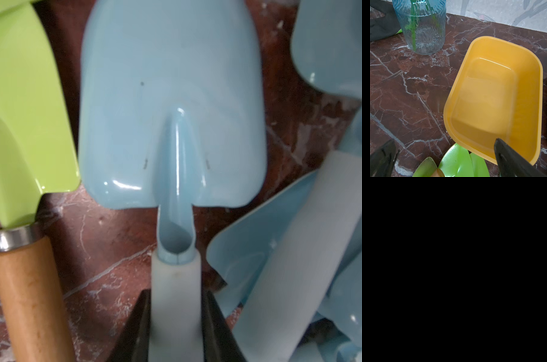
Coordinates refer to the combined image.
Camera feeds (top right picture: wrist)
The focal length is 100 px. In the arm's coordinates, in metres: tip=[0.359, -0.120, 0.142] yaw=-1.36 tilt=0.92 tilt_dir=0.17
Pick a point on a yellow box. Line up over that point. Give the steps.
Yellow box: at (494, 94)
Going straight down, the gripper lands at: (441, 141)
Gap right in the picture ≈ 0.137 m
Gap up in the picture ≈ 0.100 m
Picture right, in the arm's axes = (cos(yaw), sin(yaw)) = (cos(-1.36), sin(-1.36)) = (0.209, -0.978)
Picture up, in the arm's axes = (-sin(yaw), cos(yaw)) = (0.978, 0.209)
Move = gap right * picture right + gap up * picture up = 0.137 * (0.209, -0.978) + 0.100 * (0.978, 0.209) = (0.126, -0.113) m
Goal = tip + move = (0.359, -0.120) + (0.126, -0.113) = (0.485, -0.233) m
Distance to move = sqrt(0.126^2 + (-0.113)^2) = 0.169 m
Lined up before the move (within 0.02 m)? 0.169 >= 0.02, so no
